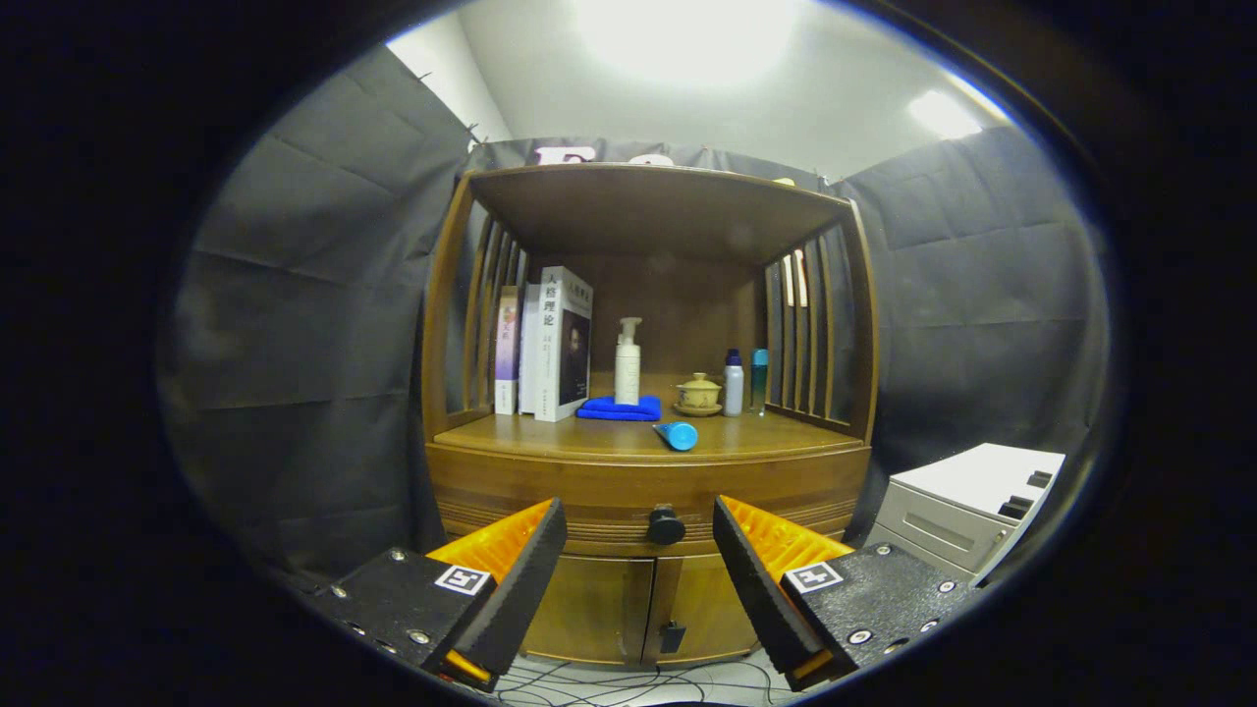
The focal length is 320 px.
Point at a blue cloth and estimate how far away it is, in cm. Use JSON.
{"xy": [600, 408], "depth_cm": 53.3}
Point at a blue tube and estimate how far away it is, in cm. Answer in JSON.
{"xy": [679, 433], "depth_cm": 35.6}
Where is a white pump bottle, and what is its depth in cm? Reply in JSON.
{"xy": [626, 350], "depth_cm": 58.8}
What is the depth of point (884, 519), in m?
0.40
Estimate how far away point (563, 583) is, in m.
0.32
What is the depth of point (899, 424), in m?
0.86
